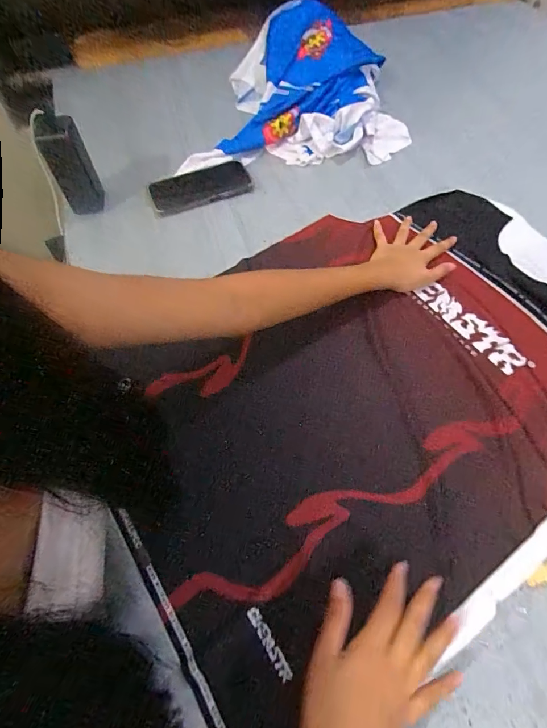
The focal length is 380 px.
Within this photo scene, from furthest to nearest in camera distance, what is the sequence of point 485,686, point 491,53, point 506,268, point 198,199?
point 491,53 → point 198,199 → point 506,268 → point 485,686

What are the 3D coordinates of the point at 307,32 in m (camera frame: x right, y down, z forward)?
(0.066, -0.644, 0.745)

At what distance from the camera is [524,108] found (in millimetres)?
1101

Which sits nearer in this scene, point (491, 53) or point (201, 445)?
point (201, 445)

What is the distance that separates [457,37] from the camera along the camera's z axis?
3.447ft

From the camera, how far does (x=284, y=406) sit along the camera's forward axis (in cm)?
48.2

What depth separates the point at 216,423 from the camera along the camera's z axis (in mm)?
468

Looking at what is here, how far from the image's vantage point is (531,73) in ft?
3.47

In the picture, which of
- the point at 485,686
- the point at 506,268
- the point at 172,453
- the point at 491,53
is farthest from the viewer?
the point at 491,53

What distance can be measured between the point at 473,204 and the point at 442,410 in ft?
1.23

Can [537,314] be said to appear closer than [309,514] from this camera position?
No

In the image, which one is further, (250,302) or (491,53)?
(491,53)

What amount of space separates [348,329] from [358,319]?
0.02 meters

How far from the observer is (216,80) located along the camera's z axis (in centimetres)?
86.0

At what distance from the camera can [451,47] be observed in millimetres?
1061

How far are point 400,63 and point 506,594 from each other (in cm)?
133.6

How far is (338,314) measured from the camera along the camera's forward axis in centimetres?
53.4

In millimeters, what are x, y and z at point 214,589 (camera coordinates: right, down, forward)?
(-57, 219, 372)

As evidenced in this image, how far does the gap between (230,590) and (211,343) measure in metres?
0.28

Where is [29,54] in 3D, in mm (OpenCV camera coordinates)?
(-581, -738, 914)

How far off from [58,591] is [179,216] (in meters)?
0.56

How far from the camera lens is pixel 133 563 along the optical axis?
1.245 ft

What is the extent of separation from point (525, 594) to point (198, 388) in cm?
40.1
